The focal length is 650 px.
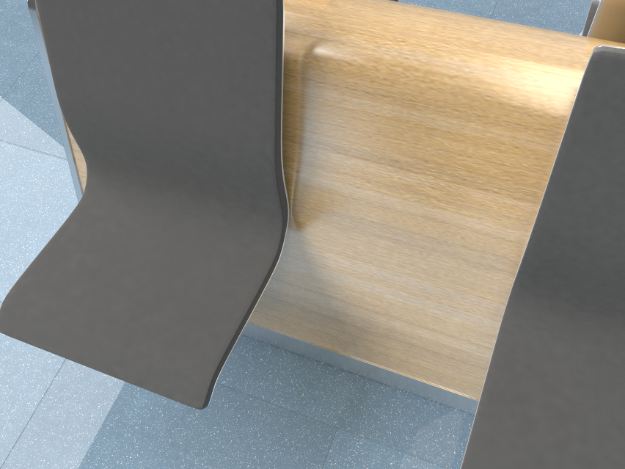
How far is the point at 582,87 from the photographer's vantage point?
0.92m

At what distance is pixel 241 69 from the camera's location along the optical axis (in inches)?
44.3

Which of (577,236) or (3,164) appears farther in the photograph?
(3,164)

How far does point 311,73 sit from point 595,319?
682 mm

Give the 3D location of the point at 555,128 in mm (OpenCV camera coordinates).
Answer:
(388, -169, 1041)

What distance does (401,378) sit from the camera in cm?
155

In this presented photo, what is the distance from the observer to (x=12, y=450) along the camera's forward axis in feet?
5.25

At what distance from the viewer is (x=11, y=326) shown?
1.33 metres

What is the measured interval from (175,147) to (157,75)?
0.49 ft

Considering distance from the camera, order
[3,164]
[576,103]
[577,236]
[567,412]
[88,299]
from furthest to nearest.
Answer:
[3,164]
[88,299]
[567,412]
[577,236]
[576,103]

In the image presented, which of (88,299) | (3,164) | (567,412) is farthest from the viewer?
(3,164)

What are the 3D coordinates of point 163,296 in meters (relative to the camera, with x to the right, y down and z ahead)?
(-0.30, 0.13, 1.33)

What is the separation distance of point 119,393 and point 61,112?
70 centimetres

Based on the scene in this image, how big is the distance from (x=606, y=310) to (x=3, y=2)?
2.41 m

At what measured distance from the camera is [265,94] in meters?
1.14

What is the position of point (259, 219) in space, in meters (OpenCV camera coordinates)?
(-0.11, -0.03, 1.37)

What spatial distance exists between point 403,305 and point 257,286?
0.32 meters

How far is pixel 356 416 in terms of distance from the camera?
61.3 inches

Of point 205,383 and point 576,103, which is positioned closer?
point 576,103

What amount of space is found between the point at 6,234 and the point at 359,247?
1.17 meters

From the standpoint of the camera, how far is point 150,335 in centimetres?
127

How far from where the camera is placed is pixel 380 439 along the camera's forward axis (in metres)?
1.52

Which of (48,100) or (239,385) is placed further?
(48,100)
